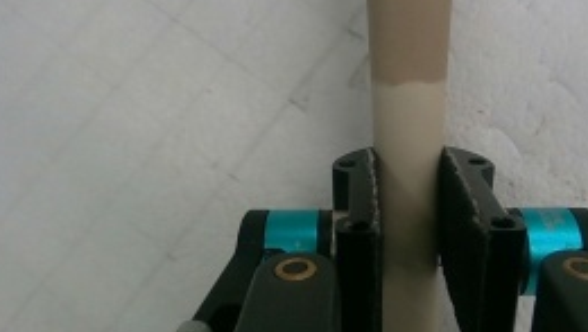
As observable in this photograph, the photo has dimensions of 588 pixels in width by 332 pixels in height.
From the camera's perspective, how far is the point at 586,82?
11.2 centimetres

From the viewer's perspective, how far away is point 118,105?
0.431 feet

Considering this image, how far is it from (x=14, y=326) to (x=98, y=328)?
0.80 inches

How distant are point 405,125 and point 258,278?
0.038 meters

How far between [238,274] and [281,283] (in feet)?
0.052

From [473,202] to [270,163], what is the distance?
0.191 ft

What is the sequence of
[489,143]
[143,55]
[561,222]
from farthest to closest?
[143,55] → [489,143] → [561,222]

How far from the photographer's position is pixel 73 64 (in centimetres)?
13.7

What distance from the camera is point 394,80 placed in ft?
0.274

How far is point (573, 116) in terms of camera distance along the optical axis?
111 mm

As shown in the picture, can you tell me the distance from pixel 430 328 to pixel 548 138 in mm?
56

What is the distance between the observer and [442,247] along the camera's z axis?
8.7cm

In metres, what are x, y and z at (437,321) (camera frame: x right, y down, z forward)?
(0.027, 0.029, 0.089)

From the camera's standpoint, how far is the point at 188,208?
0.399 feet

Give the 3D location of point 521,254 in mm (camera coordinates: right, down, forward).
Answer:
(32, 13, 67)

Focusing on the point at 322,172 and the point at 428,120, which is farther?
the point at 322,172

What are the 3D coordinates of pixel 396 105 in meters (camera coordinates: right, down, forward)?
(0.018, -0.011, 0.084)

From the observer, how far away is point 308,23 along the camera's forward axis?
0.128 meters

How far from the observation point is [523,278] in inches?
2.81

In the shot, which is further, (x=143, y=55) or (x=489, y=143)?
(x=143, y=55)

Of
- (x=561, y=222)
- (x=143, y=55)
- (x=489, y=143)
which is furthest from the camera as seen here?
(x=143, y=55)

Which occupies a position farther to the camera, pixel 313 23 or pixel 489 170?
pixel 313 23

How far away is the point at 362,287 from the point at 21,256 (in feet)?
0.304
